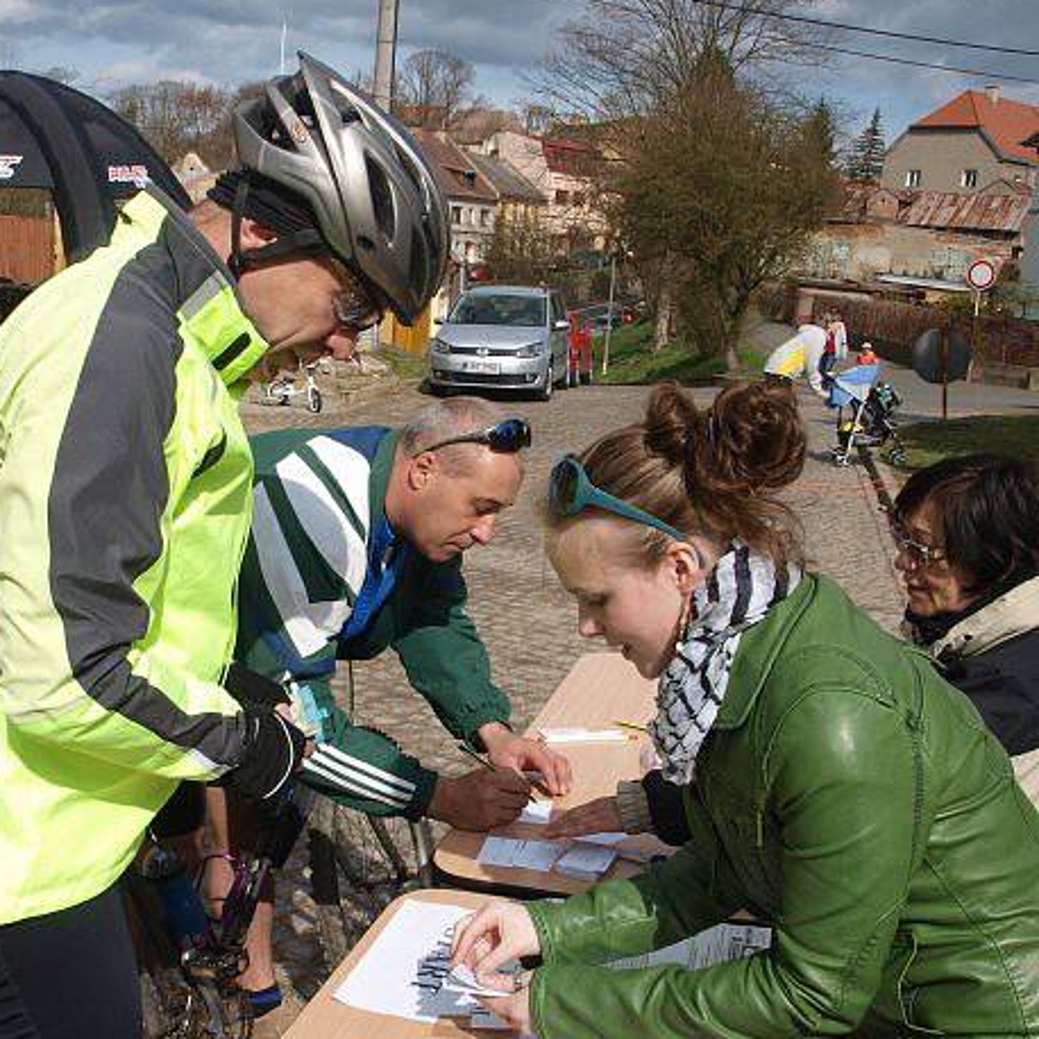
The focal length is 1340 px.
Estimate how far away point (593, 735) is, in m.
3.549
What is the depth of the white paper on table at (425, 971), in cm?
225.4
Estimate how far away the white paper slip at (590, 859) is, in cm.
280.7
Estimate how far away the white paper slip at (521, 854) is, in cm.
286.7
